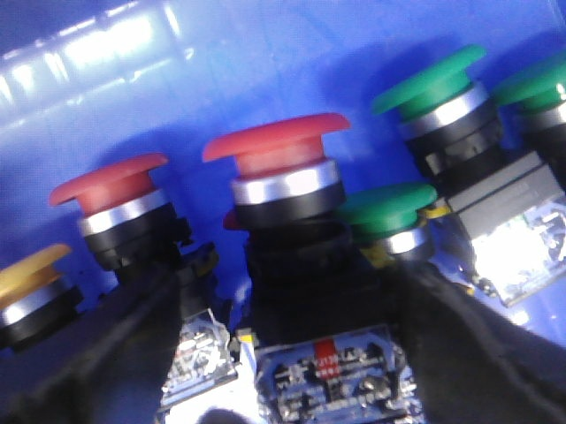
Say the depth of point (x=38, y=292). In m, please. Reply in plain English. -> Depth: 0.134 m.
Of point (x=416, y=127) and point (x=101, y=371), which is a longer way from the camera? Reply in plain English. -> I'd go with point (x=416, y=127).
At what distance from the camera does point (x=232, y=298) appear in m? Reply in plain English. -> Close to 0.163 m.
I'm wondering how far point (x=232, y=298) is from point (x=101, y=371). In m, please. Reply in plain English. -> That's roughly 0.090 m.
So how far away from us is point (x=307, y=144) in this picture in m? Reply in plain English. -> About 0.104 m.
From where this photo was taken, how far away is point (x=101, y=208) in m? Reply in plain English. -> Estimated at 0.134 m.
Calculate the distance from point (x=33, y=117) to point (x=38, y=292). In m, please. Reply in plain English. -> They're about 0.064 m apart.
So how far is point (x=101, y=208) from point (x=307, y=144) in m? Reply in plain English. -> Roughly 0.071 m in a straight line.
